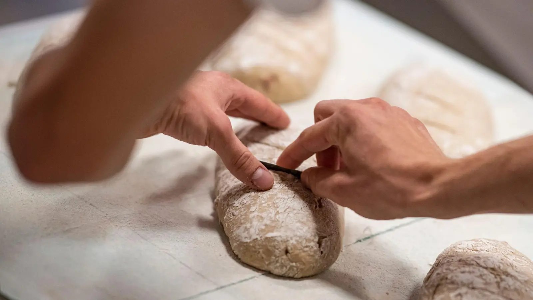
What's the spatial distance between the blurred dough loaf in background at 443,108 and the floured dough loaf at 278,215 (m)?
0.392
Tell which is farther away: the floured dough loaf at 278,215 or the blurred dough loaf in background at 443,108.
blurred dough loaf in background
